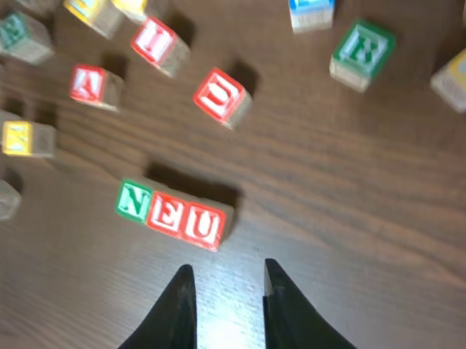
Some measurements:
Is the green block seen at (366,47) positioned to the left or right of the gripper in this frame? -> right
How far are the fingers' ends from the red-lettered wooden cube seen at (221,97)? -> approx. 0.165 m
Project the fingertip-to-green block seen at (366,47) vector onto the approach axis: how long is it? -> approx. 0.150 m
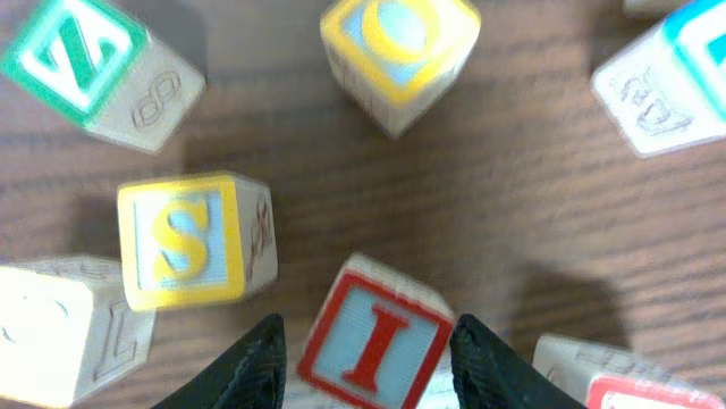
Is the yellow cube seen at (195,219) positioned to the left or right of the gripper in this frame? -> left
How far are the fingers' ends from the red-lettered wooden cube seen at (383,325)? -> approx. 0.013 m
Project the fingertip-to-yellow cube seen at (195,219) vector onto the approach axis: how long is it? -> approx. 0.008 m
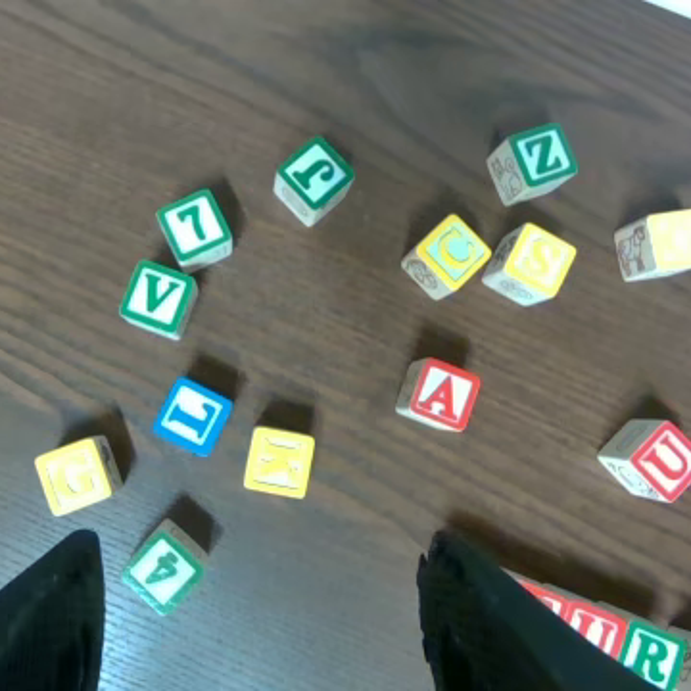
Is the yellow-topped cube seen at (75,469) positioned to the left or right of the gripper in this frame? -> left
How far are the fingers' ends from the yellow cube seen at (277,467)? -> approx. 0.209 m
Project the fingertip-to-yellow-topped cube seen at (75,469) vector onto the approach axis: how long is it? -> approx. 0.172 m
